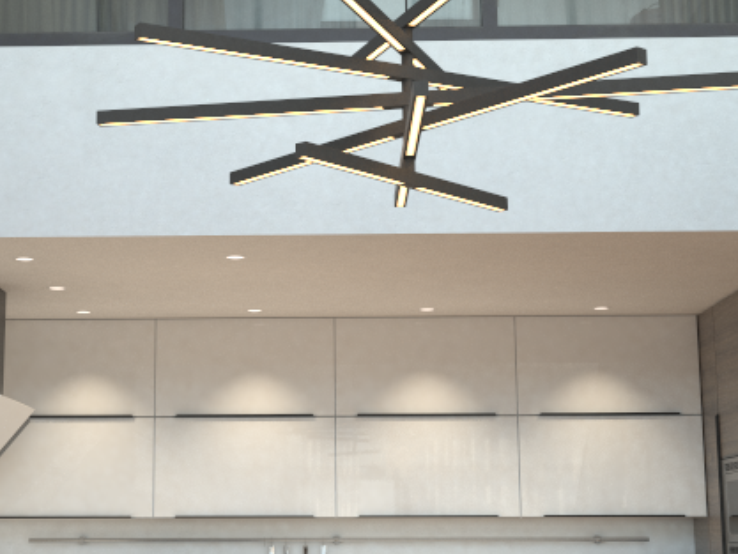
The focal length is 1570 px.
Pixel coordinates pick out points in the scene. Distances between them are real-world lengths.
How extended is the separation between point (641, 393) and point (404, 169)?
4.87m

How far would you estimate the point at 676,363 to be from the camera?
7535 mm

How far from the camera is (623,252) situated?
5904mm

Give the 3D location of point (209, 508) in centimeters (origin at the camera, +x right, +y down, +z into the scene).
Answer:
(-75, 109, 738)

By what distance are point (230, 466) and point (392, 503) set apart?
2.55 feet

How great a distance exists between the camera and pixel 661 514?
24.3ft

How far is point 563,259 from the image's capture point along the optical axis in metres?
6.04

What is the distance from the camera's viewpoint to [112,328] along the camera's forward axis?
296 inches

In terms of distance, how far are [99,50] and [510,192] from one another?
1549mm

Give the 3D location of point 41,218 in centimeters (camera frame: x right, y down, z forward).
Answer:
(-115, -21, 547)

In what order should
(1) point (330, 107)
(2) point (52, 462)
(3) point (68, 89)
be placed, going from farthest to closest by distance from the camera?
(2) point (52, 462) → (3) point (68, 89) → (1) point (330, 107)

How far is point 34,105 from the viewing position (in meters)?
5.54

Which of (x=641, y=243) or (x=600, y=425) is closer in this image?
(x=641, y=243)

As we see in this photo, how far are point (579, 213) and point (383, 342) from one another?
7.17 ft

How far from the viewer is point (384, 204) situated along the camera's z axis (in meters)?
5.51

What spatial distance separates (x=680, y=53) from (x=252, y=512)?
10.1ft

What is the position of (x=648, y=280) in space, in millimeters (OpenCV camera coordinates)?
(1150, 13, 6564)

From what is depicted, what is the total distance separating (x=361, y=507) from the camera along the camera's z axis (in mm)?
7395

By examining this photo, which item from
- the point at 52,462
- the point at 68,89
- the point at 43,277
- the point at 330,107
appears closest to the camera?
the point at 330,107

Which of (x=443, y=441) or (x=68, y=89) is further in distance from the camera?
(x=443, y=441)

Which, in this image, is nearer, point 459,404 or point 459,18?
point 459,18

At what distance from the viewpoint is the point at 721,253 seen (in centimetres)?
597

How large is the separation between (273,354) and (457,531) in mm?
1253
